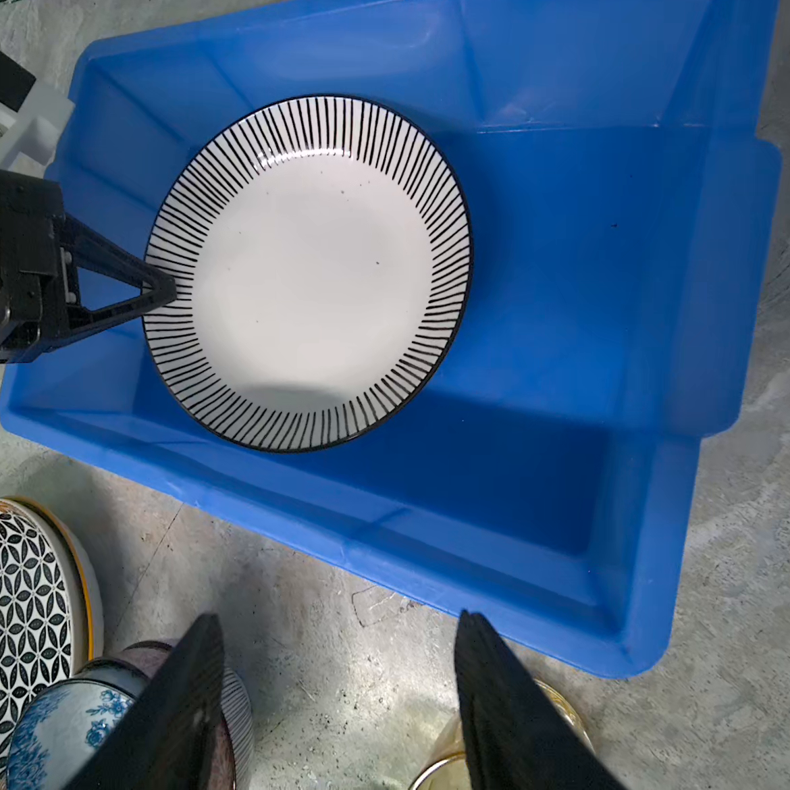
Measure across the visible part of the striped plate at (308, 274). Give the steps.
Actual size ≈ 20.1 cm
Edge pixels: (301, 452), (315, 95)
Size in the image = sqrt((315 - 301)^2 + (452 - 95)^2) = 357 px
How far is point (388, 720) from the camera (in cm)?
26.3
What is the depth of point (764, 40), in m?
0.146
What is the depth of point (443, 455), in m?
0.262
